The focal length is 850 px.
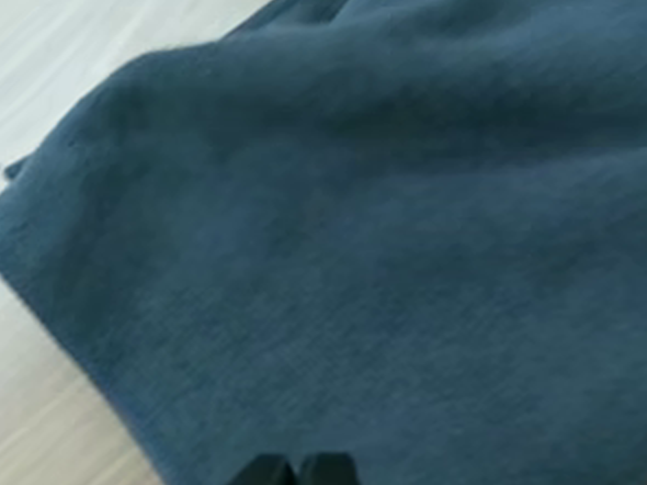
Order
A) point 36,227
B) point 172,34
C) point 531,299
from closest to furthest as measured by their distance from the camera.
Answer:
point 531,299
point 36,227
point 172,34

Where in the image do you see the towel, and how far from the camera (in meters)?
[566,165], 0.256 meters

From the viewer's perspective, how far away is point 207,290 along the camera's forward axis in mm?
255

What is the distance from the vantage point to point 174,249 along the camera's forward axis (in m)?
0.26

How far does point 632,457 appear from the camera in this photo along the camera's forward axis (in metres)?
0.21

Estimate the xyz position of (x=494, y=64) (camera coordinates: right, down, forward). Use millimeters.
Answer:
(57, -59, 278)

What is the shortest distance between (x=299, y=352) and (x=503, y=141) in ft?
0.30

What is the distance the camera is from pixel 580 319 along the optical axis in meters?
0.23

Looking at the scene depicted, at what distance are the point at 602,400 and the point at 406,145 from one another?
0.10 m

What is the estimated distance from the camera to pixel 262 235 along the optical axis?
261 mm

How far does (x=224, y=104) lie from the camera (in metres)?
0.27

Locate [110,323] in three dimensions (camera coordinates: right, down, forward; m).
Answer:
(-0.063, 0.024, 0.258)

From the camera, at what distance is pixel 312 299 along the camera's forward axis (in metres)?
0.25

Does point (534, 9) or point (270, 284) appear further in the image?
point (534, 9)

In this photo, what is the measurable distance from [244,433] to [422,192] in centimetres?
9.0

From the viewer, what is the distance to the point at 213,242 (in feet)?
0.86

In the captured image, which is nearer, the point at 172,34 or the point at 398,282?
the point at 398,282

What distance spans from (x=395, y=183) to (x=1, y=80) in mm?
157
